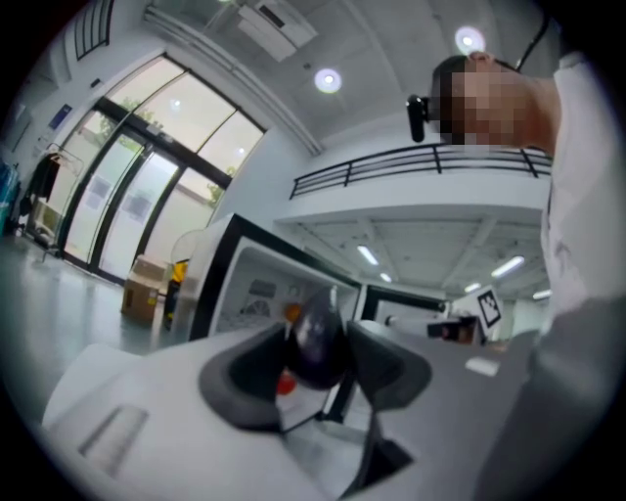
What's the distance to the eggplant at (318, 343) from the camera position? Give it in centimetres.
Roughly 8.4 cm from the viewpoint.

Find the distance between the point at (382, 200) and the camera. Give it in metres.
1.750 m or so.

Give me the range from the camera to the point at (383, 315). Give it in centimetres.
Depth: 37.0 cm.

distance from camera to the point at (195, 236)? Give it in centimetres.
213.0 cm, roughly.

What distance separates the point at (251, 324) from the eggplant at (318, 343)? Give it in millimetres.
318 mm

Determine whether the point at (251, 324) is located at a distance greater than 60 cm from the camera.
No.

